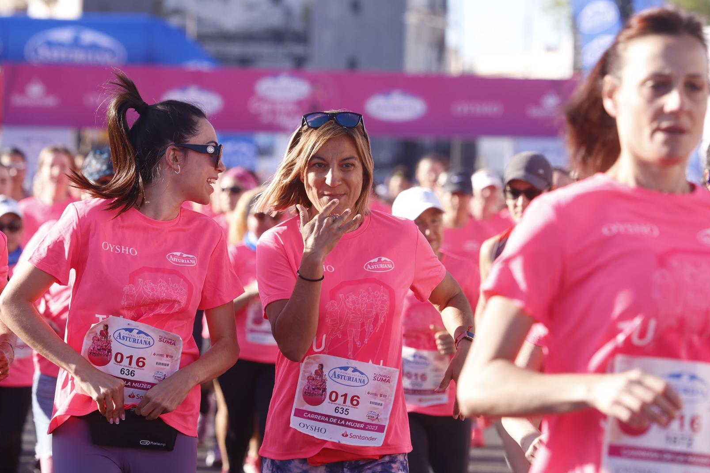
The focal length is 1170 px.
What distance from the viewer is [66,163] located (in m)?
8.74

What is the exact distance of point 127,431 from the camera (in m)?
4.02

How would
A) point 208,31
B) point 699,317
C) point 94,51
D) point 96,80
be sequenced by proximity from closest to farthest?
point 699,317, point 96,80, point 94,51, point 208,31

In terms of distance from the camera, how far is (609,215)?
8.47ft

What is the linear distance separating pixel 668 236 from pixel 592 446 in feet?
1.63

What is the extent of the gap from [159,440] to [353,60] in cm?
3844

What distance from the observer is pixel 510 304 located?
2542 millimetres

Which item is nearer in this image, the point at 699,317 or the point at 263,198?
the point at 699,317

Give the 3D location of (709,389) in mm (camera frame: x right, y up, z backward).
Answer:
(777, -335, -2539)

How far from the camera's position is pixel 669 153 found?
2558 mm

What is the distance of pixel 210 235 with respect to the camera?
14.1ft

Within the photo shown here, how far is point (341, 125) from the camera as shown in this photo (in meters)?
4.25

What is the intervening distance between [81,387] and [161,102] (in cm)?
111

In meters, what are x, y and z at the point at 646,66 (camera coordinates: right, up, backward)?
(0.66, 0.38, -2.60)

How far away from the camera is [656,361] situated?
2.51 metres

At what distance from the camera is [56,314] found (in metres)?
6.21

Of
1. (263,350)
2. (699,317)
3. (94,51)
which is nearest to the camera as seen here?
(699,317)

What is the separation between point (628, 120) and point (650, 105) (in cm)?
7

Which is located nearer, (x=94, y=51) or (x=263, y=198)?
(x=263, y=198)

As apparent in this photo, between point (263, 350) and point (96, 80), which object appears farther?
point (96, 80)

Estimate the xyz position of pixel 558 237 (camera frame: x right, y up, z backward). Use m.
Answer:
(0.45, 0.00, -2.56)

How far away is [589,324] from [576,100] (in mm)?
645

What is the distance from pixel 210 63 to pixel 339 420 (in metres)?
21.9
